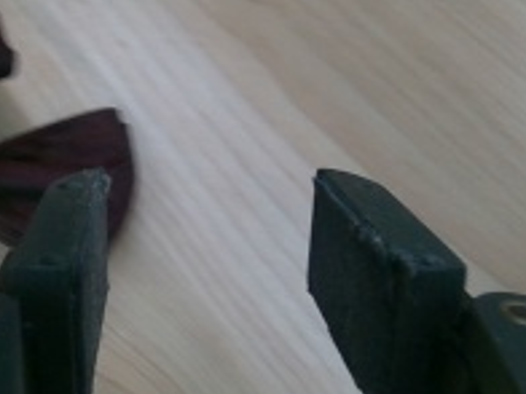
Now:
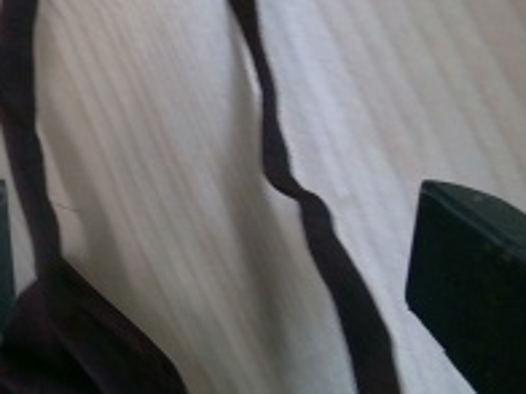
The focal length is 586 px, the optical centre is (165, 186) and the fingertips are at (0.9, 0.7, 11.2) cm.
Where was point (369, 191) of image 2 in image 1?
[31, 2]
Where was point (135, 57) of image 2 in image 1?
out of view
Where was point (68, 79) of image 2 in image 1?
out of view
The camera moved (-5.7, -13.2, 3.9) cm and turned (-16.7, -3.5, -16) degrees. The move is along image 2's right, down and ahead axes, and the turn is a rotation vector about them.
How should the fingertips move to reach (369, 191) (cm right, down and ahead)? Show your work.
Match in image 1: (31, 2)
Lens distortion: small
Without the rotation = (31, 2) rotated by (16.7, 3.5, 16) degrees = (140, -237)
Disparity in y = -237 − 191 = -428 px
Pixels from centre = -237 − 186 = -423 px
Depth = (focal length × move down − pixels from centre × move ahead) ÷ disparity = (586 × (-13.2) − (-423) × 3.9) ÷ (-428) = (-7735.2 − (-1649.7)) ÷ (-428) = -6085.5 ÷ (-428) = 14.2 cm
Right of the camera = (x − centre x) × depth ÷ focal length = (369 − 165) × 14.2 ÷ 586 = 4.9 cm
Down from the camera = (y − centre y) × depth ÷ focal length = (191 − 186) × 14.2 ÷ 586 = 0.1 cm
Offset = (right, down, depth) − fingertips = (4.9, 0.1, 14.2) − (0.9, 0.7, 11.2) = (4.0, -0.6, 3.0) cm
Between the fingers? no
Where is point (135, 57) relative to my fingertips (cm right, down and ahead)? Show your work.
Match in image 1: out of view, so can't triangulate
Depth by eye ≈ 14.5 cm
Right of the camera = (x − centre x) × depth ÷ focal length = (135 − 165) × 14.5 ÷ 586 = -0.7 cm
Down from the camera = (y − centre y) × depth ÷ focal length = (57 − 186) × 14.5 ÷ 586 = -3.2 cm
Offset = (right, down, depth) − fingertips = (-0.7, -3.2, 14.5) − (0.9, 0.7, 11.2) = (-1.6, -3.9, 3.3) cm
Between the fingers? no
